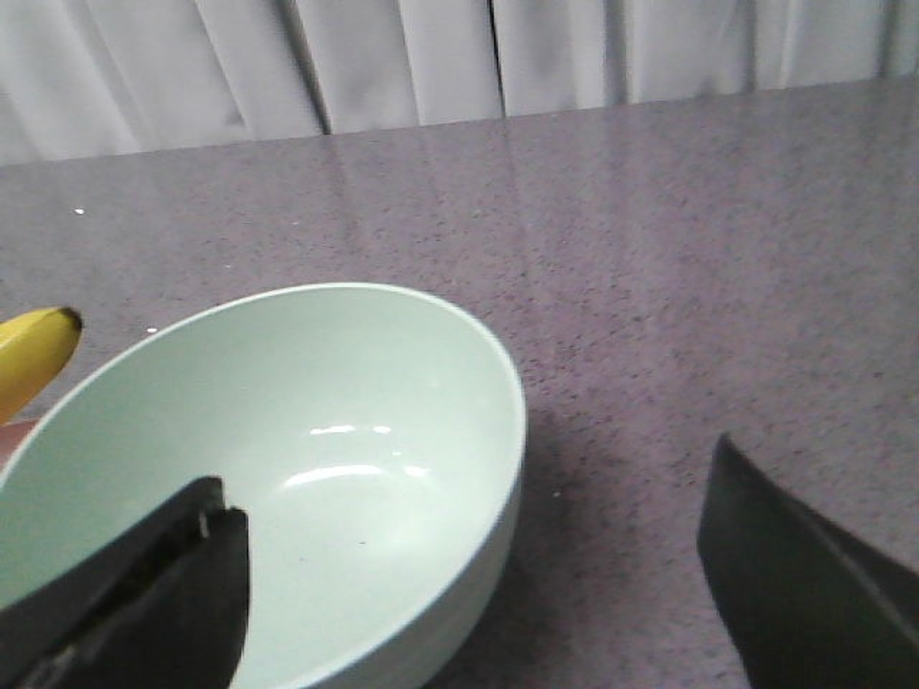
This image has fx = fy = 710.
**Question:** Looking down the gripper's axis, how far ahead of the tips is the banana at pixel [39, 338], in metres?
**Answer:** 0.194 m.

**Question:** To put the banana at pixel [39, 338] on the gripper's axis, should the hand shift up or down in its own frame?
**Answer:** Down.

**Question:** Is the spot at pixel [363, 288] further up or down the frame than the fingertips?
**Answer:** Up.

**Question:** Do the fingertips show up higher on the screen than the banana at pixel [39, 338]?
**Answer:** No.

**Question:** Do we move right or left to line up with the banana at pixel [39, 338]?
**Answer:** Left.

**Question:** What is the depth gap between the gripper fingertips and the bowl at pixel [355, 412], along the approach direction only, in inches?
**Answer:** 8.6 in.

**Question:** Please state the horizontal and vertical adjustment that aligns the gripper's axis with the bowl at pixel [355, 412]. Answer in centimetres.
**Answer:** Left by 5.4 cm; down by 9.3 cm.

